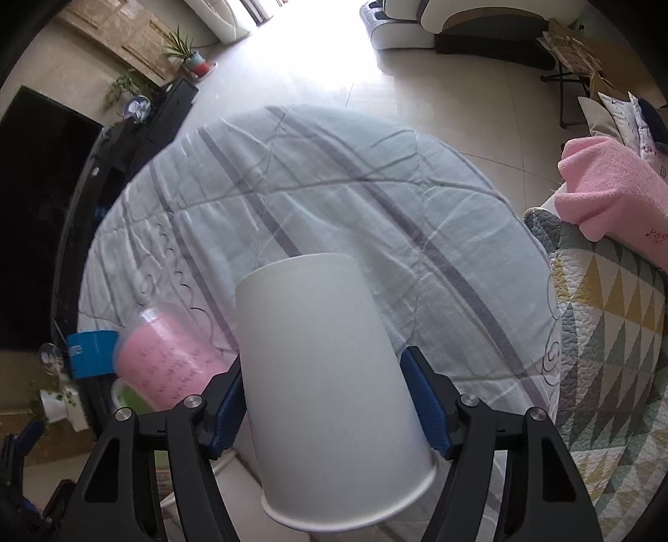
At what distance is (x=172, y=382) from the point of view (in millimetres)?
108

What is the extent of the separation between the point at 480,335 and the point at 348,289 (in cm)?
7.5

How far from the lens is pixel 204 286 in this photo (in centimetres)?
16.3

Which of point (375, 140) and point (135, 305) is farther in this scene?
point (135, 305)

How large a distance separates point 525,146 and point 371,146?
1065 millimetres

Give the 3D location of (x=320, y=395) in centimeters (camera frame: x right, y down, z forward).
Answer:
(-0.3, 3.3, 7.2)

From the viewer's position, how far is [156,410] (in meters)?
0.108

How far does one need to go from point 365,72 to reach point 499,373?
1.366m

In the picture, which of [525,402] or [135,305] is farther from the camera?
[135,305]

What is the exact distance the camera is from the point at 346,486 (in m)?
0.057

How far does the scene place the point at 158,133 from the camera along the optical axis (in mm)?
1106

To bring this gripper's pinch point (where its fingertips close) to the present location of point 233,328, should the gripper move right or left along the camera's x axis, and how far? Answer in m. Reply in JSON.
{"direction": "left", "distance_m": 0.061}

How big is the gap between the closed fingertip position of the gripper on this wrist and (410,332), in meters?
0.042

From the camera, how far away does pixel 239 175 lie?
16.4 cm

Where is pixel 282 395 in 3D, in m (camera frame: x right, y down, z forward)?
(-0.015, 0.034, 0.075)

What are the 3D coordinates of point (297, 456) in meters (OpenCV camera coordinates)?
(-0.010, 0.052, 0.065)

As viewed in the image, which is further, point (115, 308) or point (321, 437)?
point (115, 308)

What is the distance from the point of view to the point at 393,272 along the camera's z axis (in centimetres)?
12.8

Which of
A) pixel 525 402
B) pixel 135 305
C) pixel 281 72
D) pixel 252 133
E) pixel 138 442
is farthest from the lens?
pixel 281 72

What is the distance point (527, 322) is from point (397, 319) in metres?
0.074

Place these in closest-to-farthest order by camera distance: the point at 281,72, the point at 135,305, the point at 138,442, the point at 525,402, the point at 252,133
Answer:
the point at 138,442
the point at 525,402
the point at 252,133
the point at 135,305
the point at 281,72

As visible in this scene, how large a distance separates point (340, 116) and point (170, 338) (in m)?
0.175

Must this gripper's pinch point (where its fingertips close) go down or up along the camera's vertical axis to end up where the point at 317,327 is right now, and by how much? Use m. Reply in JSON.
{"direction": "up", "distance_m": 0.023}

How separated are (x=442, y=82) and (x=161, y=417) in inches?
53.30

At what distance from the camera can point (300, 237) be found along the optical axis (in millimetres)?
145

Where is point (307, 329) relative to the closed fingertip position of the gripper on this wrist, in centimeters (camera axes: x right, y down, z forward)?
(-0.8, -2.2, -4.7)

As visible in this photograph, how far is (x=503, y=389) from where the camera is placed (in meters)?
0.106
